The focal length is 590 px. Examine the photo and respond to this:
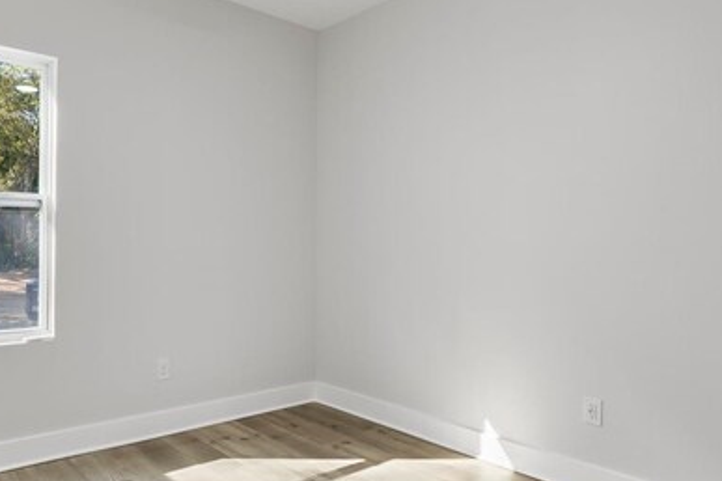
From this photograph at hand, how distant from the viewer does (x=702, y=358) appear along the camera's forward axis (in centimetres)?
250

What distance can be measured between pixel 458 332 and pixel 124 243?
76.3 inches

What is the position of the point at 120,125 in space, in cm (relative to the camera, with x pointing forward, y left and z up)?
(319, 133, 63)

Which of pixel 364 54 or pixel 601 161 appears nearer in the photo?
pixel 601 161

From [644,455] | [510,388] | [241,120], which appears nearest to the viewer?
[644,455]

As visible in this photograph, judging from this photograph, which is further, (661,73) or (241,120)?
(241,120)

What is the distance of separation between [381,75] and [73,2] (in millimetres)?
1828

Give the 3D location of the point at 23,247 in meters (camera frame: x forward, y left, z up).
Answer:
(2.92, 1.75, -0.03)

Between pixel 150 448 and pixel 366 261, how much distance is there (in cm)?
176

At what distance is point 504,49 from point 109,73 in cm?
210

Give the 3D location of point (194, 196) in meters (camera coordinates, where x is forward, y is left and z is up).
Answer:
(3.54, 1.02, 0.26)

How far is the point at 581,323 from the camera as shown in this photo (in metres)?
2.87

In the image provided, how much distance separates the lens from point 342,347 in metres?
4.07

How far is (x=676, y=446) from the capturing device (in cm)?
255

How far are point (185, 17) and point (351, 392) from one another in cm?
259

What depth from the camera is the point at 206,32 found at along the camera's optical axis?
11.8 feet

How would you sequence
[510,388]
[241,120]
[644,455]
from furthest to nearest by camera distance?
[241,120] > [510,388] > [644,455]

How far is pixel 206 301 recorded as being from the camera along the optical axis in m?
3.59

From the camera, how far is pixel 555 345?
2.95 metres

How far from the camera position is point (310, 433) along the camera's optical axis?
3490 mm

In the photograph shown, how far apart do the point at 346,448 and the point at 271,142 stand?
2.03 m

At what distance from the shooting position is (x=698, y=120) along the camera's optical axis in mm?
2543

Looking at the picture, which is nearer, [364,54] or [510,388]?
[510,388]
